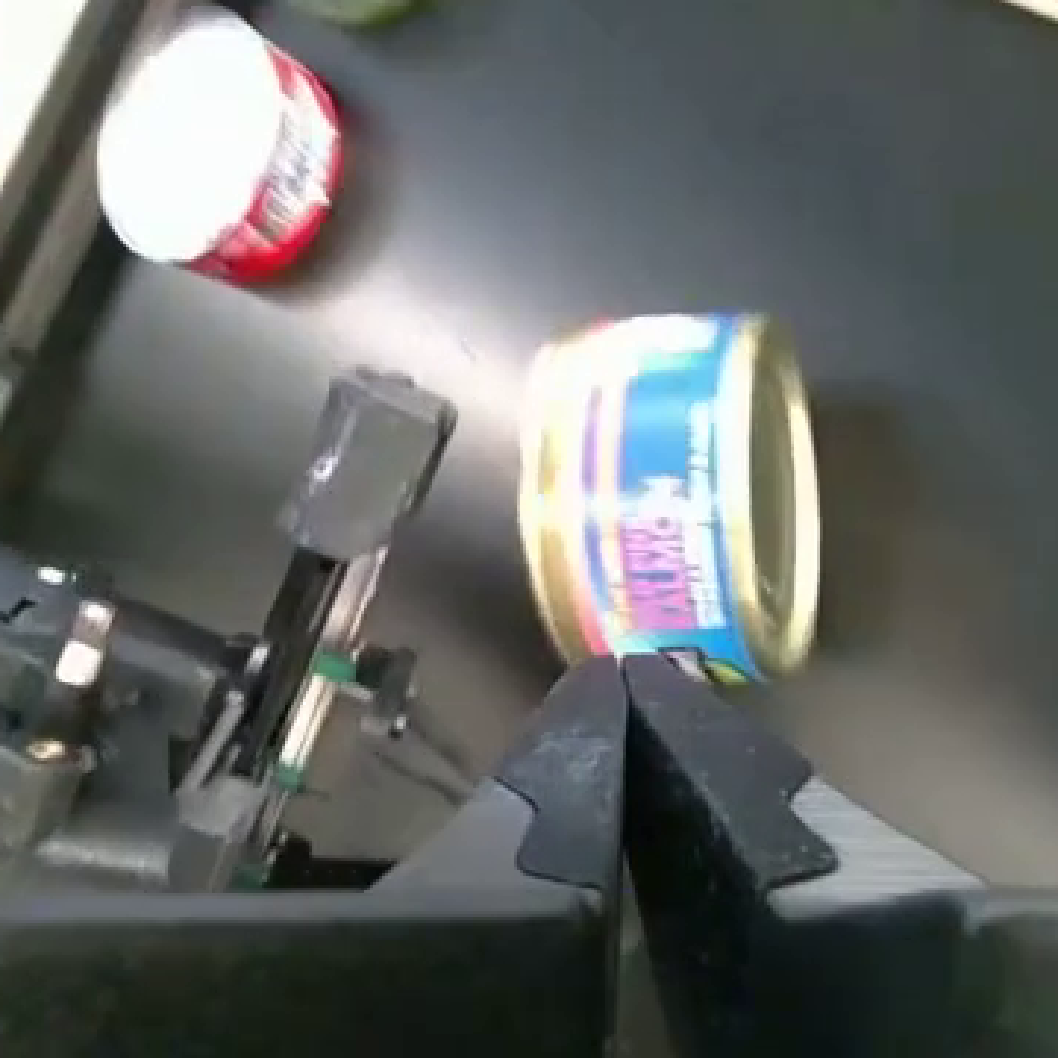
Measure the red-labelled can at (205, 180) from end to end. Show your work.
Physical span ~ 8.4 cm
Edge pixels: (149, 260), (293, 59)
Span in pixels = sqrt((293 - 149)**2 + (260 - 59)**2) = 247 px
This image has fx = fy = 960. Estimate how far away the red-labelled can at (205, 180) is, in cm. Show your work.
Depth = focal length * physical span / span in pixels = 960 * 8.4 / 247 = 32.6 cm
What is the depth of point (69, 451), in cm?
40.6
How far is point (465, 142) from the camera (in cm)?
31.3
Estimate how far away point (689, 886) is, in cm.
7.4
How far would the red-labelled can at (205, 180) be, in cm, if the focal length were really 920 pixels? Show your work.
Depth = focal length * physical span / span in pixels = 920 * 8.4 / 247 = 31.3 cm
